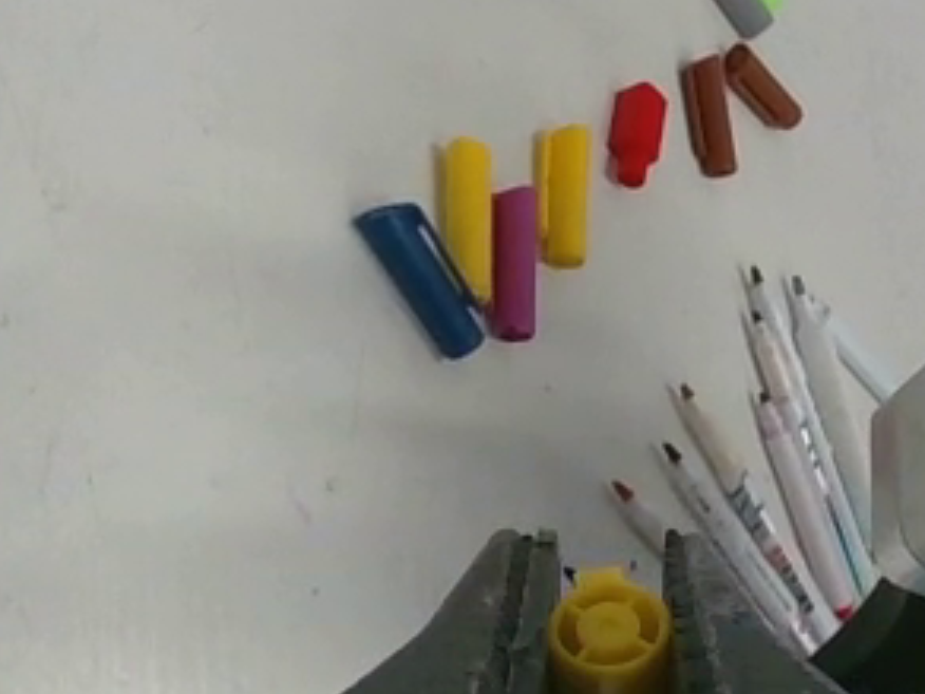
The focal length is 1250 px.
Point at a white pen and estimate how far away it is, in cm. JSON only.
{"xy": [714, 445], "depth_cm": 39.2}
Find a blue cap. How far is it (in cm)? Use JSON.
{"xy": [397, 229], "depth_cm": 29.2}
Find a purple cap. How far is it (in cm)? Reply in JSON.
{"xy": [517, 213], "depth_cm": 32.8}
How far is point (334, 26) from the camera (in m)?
0.300
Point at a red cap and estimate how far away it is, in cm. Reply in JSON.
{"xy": [644, 109], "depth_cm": 38.5}
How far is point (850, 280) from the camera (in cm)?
50.5
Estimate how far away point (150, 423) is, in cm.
24.1
